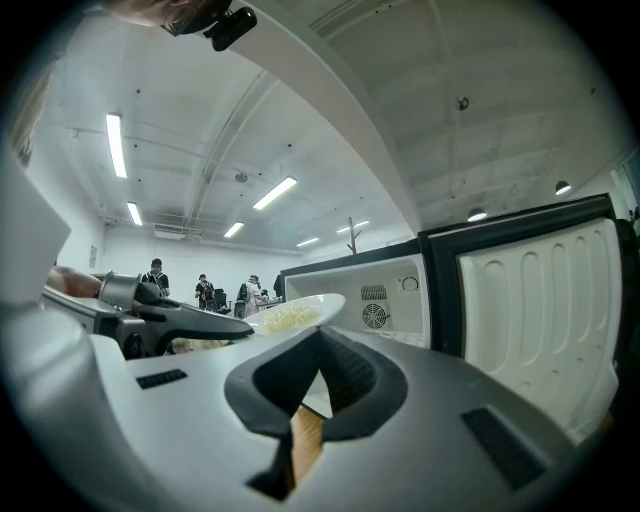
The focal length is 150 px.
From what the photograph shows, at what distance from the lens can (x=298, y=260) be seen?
6.415 meters

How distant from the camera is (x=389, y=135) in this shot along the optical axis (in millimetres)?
2164

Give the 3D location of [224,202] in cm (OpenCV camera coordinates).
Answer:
(-261.0, -138.7, 359.1)

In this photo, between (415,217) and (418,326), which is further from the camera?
(415,217)

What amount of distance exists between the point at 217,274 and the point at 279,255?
2.463 metres

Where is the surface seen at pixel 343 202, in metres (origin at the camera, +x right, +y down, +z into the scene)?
(0.702, -1.580, 4.509)

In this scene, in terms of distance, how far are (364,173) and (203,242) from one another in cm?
529.6

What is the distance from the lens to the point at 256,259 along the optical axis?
5.490 m

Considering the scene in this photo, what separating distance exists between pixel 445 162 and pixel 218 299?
7479 millimetres

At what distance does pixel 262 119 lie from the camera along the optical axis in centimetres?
173.6

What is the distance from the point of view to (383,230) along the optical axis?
5.062 metres

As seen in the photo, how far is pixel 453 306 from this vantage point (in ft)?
0.440

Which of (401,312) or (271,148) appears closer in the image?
(401,312)

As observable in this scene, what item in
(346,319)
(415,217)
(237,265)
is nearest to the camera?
(346,319)

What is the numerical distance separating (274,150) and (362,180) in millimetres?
2236

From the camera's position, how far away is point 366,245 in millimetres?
5324

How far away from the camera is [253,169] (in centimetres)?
275.6

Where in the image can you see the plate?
(295,312)
